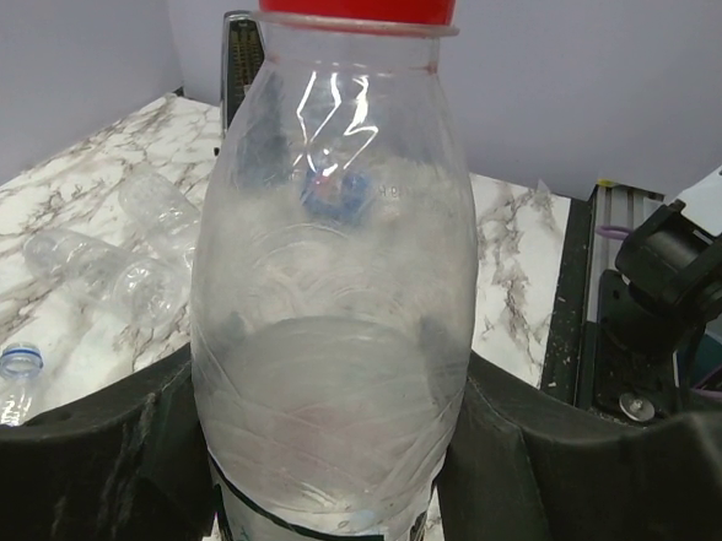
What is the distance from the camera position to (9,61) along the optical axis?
597 millimetres

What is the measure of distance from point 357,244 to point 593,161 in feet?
2.379

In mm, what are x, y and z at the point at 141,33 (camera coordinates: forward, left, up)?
(775, 360, 388)

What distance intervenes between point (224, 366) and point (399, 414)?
0.031 metres

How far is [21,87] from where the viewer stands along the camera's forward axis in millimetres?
621

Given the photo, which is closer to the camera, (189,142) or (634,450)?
(634,450)

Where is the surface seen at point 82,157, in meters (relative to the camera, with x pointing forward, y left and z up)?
(0.684, 0.404, 0.164)

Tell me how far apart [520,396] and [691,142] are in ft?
2.321

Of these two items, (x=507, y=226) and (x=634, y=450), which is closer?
(x=634, y=450)

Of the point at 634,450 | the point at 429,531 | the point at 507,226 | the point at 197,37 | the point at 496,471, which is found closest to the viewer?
the point at 634,450

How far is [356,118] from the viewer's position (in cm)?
7.3

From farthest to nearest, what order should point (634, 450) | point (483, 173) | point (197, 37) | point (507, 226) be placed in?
1. point (197, 37)
2. point (483, 173)
3. point (507, 226)
4. point (634, 450)

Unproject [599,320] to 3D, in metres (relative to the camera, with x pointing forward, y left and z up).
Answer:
(0.509, -0.252, -0.053)

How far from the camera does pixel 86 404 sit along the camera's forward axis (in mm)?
82

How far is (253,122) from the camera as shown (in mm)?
78

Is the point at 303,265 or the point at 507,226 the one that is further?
the point at 507,226

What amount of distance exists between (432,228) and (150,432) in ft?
0.188

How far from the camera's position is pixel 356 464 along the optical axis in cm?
8.2

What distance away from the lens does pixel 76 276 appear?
0.506m

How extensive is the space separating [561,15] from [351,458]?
674 mm

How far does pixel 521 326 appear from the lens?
0.504 metres

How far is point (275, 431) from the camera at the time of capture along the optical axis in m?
0.079

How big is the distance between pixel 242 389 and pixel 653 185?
0.761 metres
